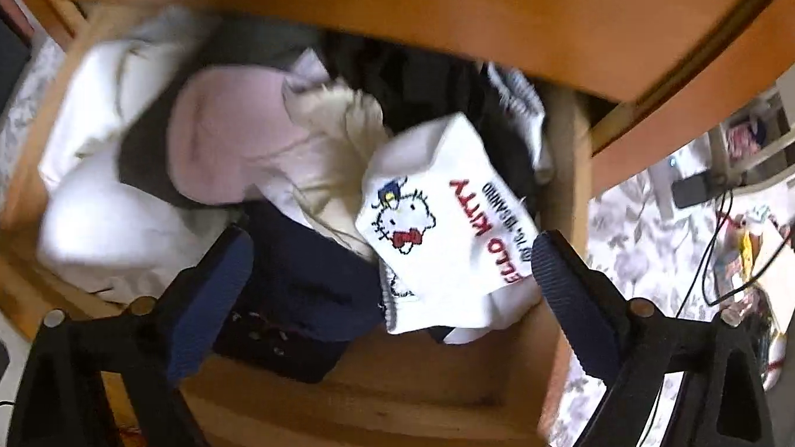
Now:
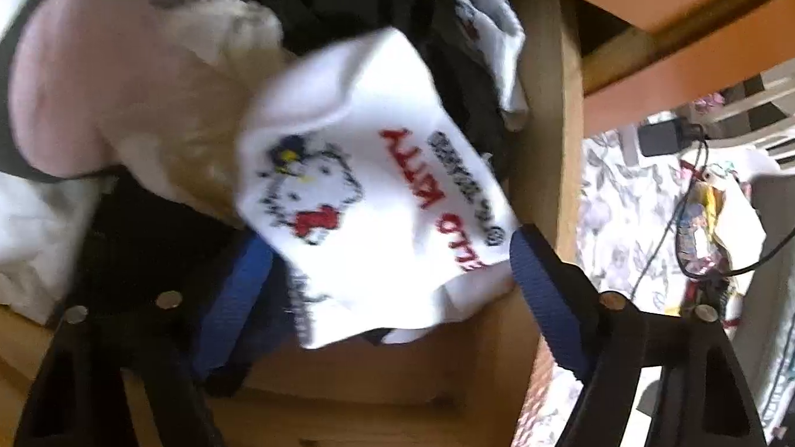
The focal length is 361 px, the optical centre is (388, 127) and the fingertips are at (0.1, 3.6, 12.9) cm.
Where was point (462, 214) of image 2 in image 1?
[505, 239]
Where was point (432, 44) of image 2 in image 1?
[483, 122]
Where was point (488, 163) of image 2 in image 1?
[524, 203]
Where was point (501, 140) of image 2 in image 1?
[533, 189]
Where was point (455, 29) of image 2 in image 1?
[499, 112]
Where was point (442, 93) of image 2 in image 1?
[491, 156]
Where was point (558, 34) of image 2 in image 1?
[572, 111]
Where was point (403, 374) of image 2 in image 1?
[458, 372]
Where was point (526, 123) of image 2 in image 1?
[552, 177]
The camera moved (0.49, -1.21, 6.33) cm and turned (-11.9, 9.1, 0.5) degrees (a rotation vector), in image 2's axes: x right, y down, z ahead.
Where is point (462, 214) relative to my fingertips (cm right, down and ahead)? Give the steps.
Same point in image 1: (505, 239)
Lens distortion: too large to triangulate
Estimated depth ≈ 13.0 cm
Right of the camera ≈ 2.8 cm
Down from the camera ≈ 3.2 cm
From the fingertips = (right, down, depth) - fingertips = (2.8, 3.2, 13.0) - (0.1, 3.6, 12.9) = (2.7, -0.4, 0.1) cm
Between the fingers? maybe
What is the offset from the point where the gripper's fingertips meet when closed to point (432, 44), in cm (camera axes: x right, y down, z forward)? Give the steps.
Same point in image 1: (483, 122)
Lens distortion: small
With the camera's turn undone = (483, 122) rotated by (11.9, -9.1, -0.5) degrees = (425, 46)
Disparity in x = 425 - 432 = -7 px, too small to triangulate
Estimated depth ≈ 13.8 cm
Right of the camera = (x - centre x) · depth / focal length = (432 - 388) · 13.8 / 361 = 1.7 cm
Down from the camera = (y - centre y) · depth / focal length = (44 - 127) · 13.8 / 361 = -3.2 cm
From the fingertips = (right, down, depth) - fingertips = (1.7, -3.2, 13.8) - (0.1, 3.6, 12.9) = (1.6, -6.8, 0.9) cm
Between the fingers? no
